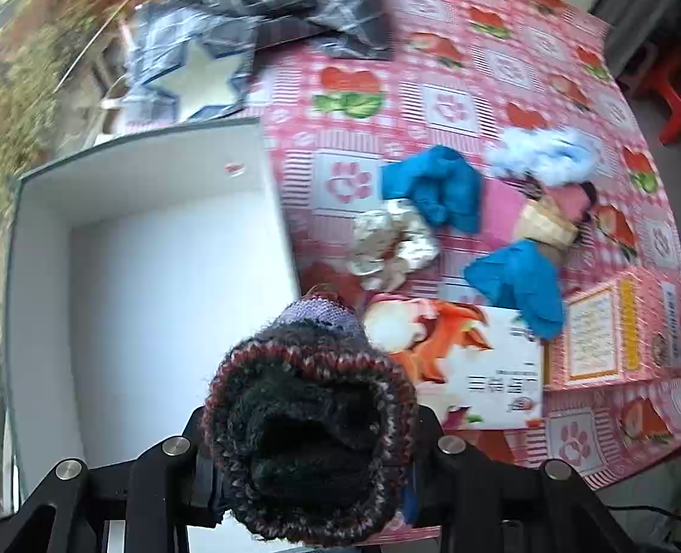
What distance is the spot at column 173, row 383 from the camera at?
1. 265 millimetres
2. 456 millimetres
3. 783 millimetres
1
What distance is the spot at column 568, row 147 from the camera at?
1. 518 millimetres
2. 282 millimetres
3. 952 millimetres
2
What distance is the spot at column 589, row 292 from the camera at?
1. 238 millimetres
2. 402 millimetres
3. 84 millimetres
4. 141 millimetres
1
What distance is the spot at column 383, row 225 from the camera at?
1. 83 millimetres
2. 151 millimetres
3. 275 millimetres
3
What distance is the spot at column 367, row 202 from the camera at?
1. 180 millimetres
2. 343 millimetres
2
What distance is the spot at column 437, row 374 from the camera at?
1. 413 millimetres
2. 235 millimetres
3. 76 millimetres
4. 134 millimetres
2
